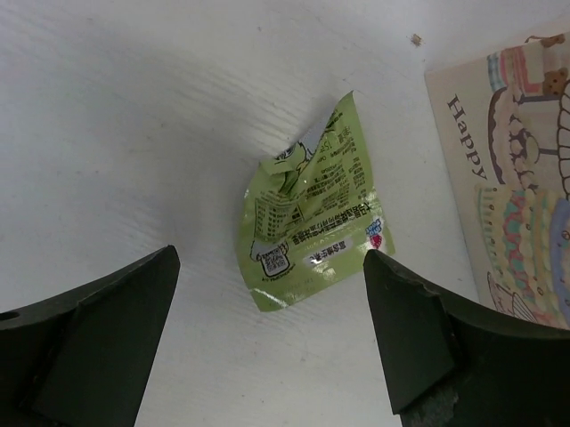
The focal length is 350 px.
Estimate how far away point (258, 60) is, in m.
0.176
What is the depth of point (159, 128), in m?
0.175
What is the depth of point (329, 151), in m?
0.172
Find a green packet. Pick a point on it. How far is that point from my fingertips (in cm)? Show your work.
Where the fingertips would meet: at (270, 257), depth ≈ 14.9 cm
Green packet: at (313, 218), depth ≈ 19.5 cm
Forward = object depth − fingertip depth = 19.5 − 14.9 = 4.6 cm
Right of the fingertips ≈ 2.2 cm
Down from the fingertips ≈ -1.7 cm
Total distance = √(forward² + right² + down²) = √(4.6² + 2.2² + (-1.7)²) = 5.4 cm
